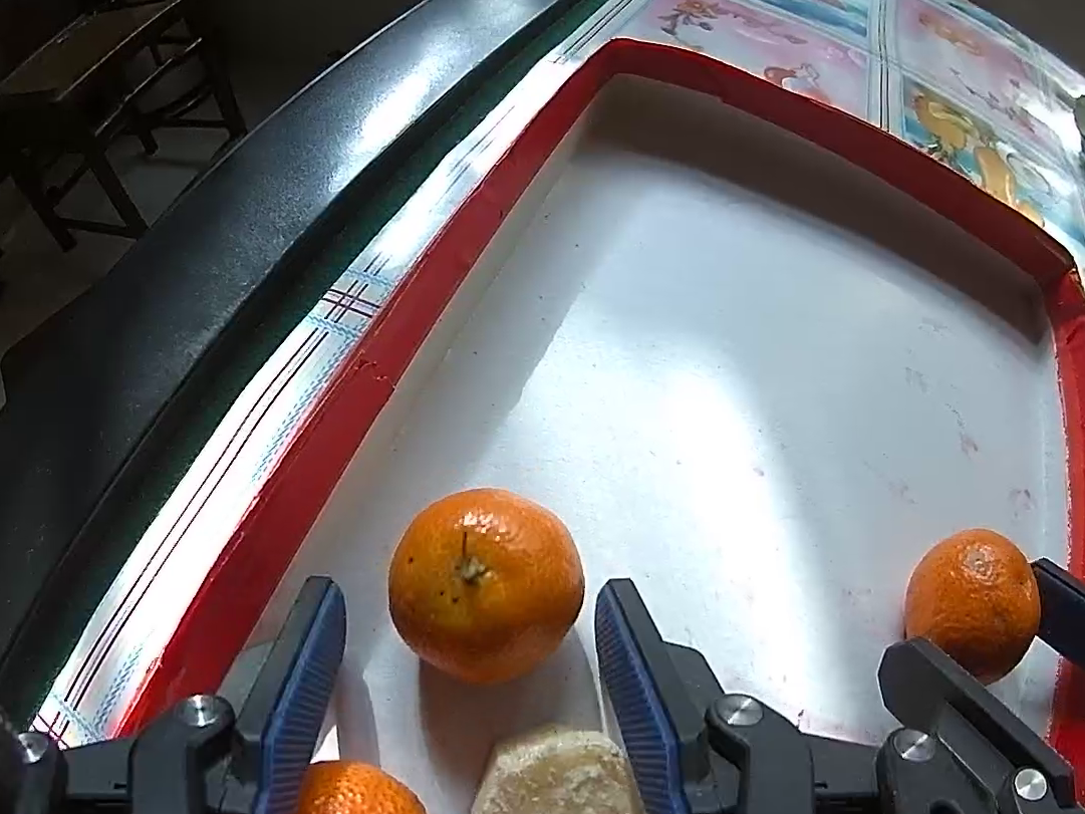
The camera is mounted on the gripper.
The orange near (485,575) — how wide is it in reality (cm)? 3.4 cm.
